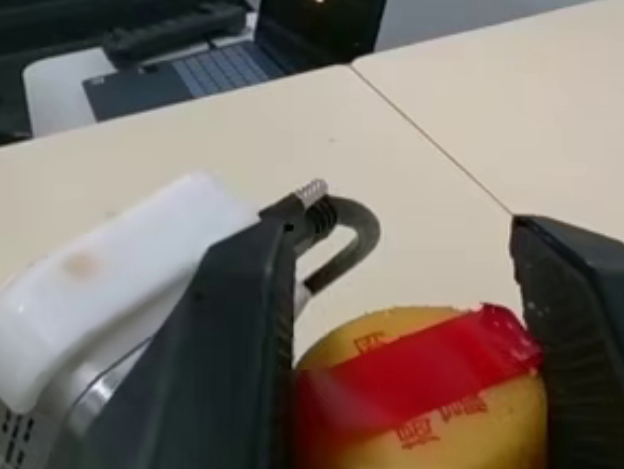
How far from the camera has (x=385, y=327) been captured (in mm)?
96

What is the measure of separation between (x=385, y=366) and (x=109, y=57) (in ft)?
3.605

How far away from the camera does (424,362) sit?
9.0 centimetres

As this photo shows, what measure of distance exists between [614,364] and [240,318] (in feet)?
0.102

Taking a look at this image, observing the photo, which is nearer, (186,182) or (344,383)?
(344,383)

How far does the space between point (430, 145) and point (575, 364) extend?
0.511 m

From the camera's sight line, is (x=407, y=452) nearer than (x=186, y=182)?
Yes

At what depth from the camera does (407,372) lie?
0.291 ft

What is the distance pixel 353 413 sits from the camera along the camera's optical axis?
0.280 feet

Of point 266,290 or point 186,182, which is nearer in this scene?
point 266,290

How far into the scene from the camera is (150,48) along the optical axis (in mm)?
1127

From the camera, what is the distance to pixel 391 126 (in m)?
0.610

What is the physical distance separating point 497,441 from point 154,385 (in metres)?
0.033

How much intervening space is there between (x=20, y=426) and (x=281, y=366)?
5.9 cm

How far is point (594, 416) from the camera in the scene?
74 millimetres

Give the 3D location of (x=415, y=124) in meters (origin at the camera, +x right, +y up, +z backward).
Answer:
(0.075, 0.079, -0.609)

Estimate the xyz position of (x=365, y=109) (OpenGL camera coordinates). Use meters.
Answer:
(0.042, 0.094, -0.635)

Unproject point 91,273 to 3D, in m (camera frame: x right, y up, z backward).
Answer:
(-0.030, -0.005, -0.118)

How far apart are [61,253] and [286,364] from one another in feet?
0.171

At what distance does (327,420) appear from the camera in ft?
0.281

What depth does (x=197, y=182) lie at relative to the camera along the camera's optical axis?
13.2 cm
